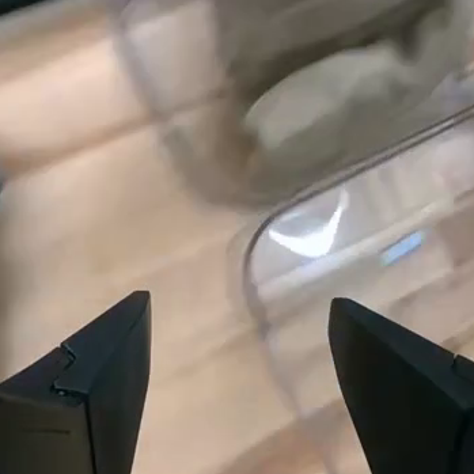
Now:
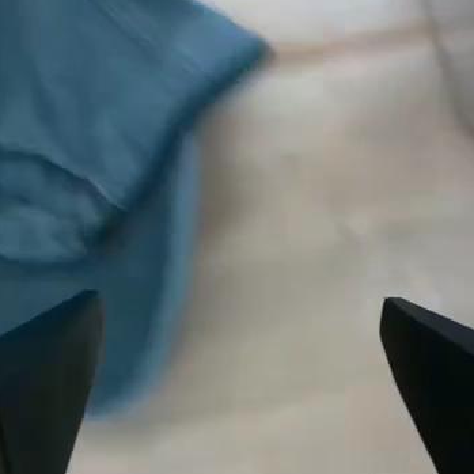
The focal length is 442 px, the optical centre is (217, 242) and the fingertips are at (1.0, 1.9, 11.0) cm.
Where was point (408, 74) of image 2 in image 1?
[140, 154]
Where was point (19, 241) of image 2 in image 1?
out of view
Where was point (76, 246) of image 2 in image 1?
out of view
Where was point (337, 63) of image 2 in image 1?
[81, 156]
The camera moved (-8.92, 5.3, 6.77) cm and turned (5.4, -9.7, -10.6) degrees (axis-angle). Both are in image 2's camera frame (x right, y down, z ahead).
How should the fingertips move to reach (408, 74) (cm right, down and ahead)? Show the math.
Match in image 1: (140, 154)
Lens distortion: small
With the camera's turn undone = (140, 154) rotated by (-5.4, 9.7, 10.6) degrees = (229, 192)
Disparity in x = 229 − 408 = -179 px
Pixels from centre = 229 − 217 = 12 px
Depth = (focal length × move right − pixels from centre × move ahead) ÷ disparity = (442 × (-8.92) − 12 × 6.77) ÷ (-179) = (-3942.64 − 81.24) ÷ (-179) = -4023.88 ÷ (-179) = 22.5 cm
Right of the camera ≈ 9.8 cm
Down from the camera ≈ -8.7 cm
Offset = (right, down, depth) − fingertips = (9.8, -8.7, 22.5) − (1.0, 1.9, 11.0) = (8.8, -10.6, 11.5) cm
Between the fingers? no
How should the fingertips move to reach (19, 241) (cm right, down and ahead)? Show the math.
Match in image 1: out of view, so can't triangulate
Depth ≈ 20.8 cm
Right of the camera = (x − centre x) × depth ÷ focal length = (19 − 217) × 20.8 ÷ 442 = -9.3 cm
Down from the camera = (y − centre y) × depth ÷ focal length = (241 − 242) × 20.8 ÷ 442 = 0.0 cm
Offset = (right, down, depth) − fingertips = (-9.3, 0.0, 20.8) − (1.0, 1.9, 11.0) = (-10.3, -1.9, 9.8) cm
Between the fingers? no
